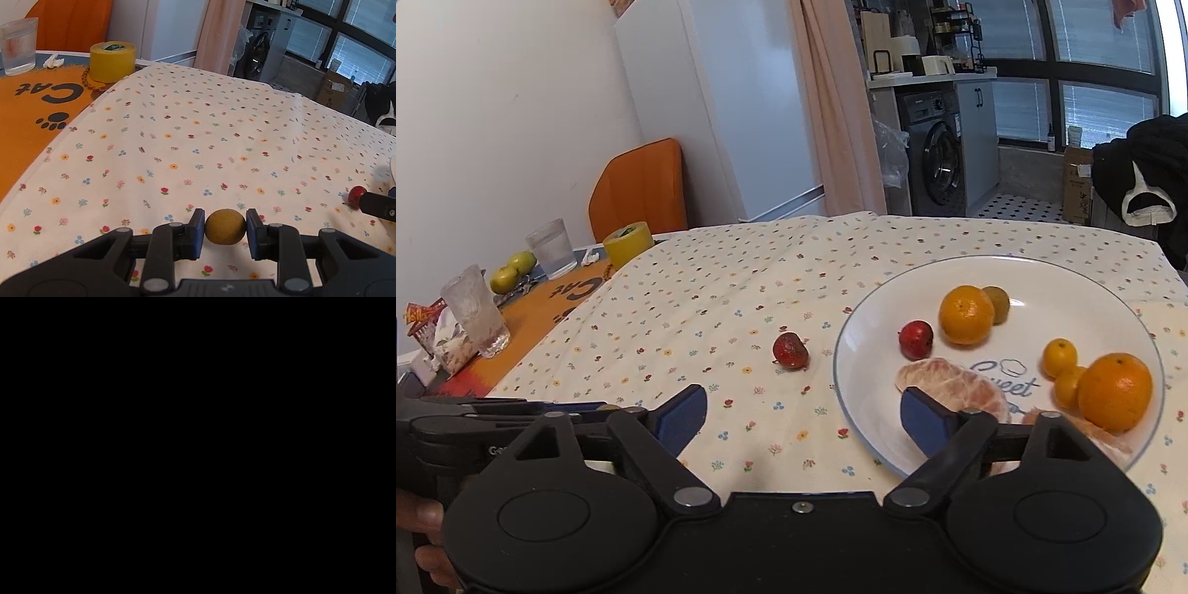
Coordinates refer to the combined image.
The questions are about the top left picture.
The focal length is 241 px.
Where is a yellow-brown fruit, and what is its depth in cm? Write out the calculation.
Pixel: (225, 227)
Opposite edges: (225, 208), (225, 245)
Apparent span = 245 - 208 = 37 px
True span ≈ 2.1 cm
Depth = focal length * true span / apparent span = 241 * 2.1 / 37 = 13.7 cm
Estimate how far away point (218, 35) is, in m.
1.063
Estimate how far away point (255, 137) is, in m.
0.307
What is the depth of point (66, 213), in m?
0.154
